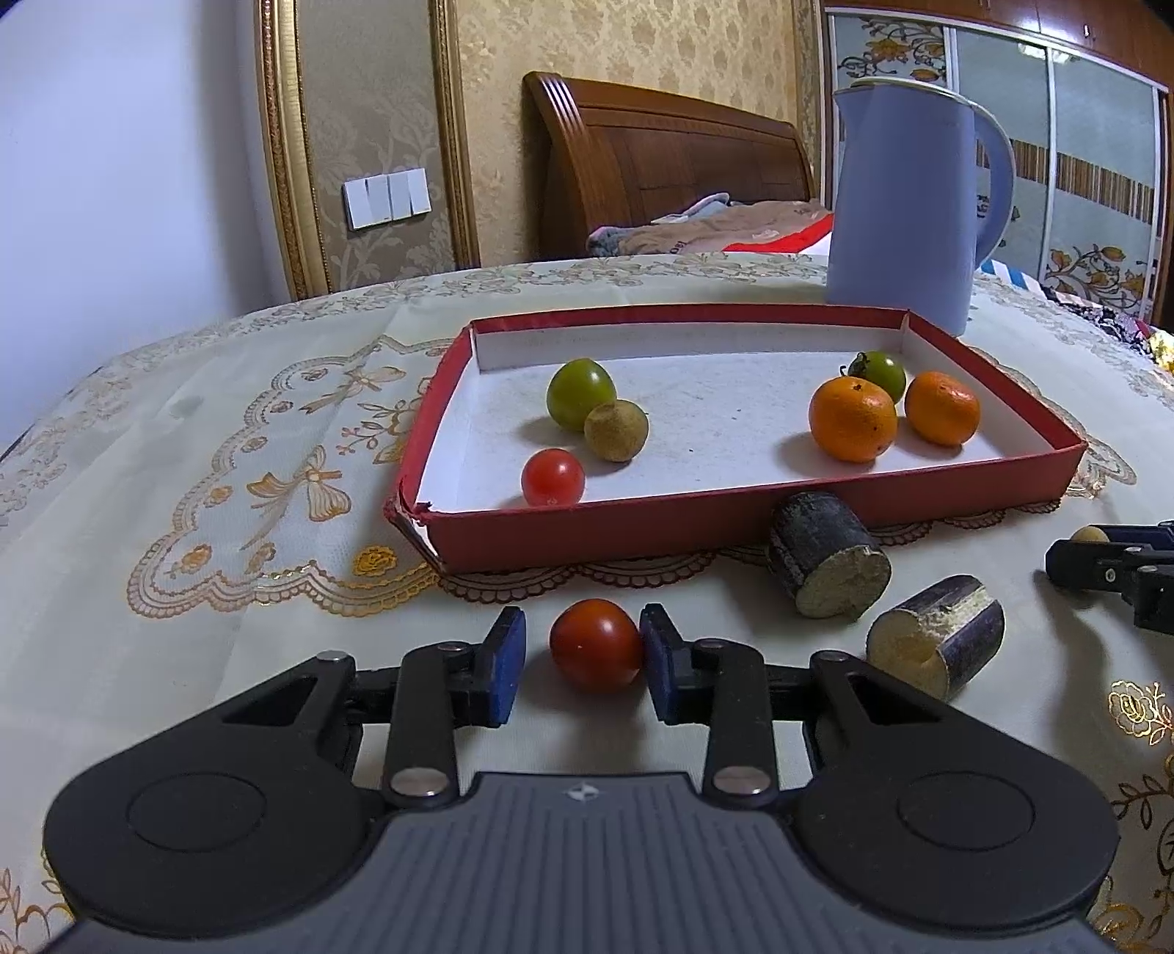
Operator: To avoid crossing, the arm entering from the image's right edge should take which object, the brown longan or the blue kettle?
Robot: The blue kettle.
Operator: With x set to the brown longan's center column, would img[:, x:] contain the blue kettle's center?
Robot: Yes.
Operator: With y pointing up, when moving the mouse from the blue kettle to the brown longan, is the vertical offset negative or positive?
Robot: Negative.
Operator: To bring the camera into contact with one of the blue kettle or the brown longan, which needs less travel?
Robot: The brown longan.
